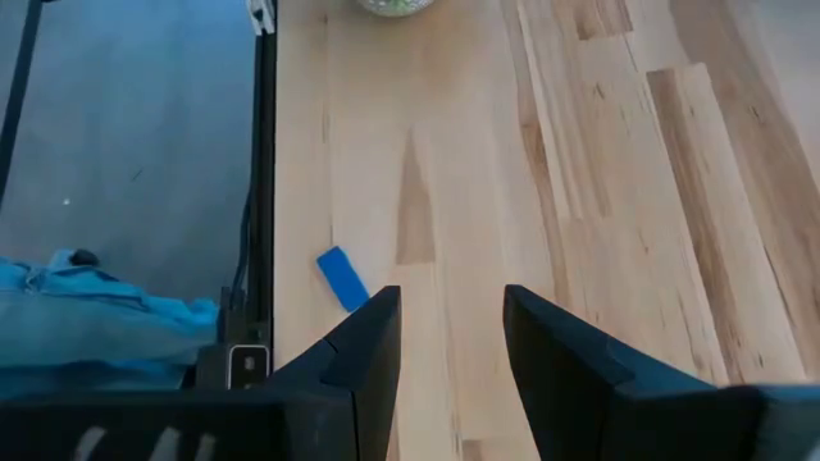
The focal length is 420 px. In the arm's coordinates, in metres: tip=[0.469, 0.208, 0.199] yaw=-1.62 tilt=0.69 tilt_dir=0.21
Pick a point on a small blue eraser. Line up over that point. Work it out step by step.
Small blue eraser: at (346, 283)
Spot straight below the gripper: (490, 339)
Offset right in the picture ≈ -0.107 m
Offset up in the picture ≈ 0.042 m
Picture right, in the arm's axes = (cos(yaw), sin(yaw)) = (cos(-1.62), sin(-1.62)) = (-0.049, -0.999)
Picture up, in the arm's axes = (-sin(yaw), cos(yaw)) = (0.999, -0.049)
Move = offset right × picture right + offset up × picture up = -0.107 × (-0.049, -0.999) + 0.042 × (0.999, -0.049) = (0.047, 0.105) m
Target = tip + move = (0.469, 0.208) + (0.047, 0.105) = (0.516, 0.313) m
Length of the move = √(0.047² + 0.105²) = 0.115 m
Lined up already (within 0.02 m)? 0.115 ≥ 0.02, so no
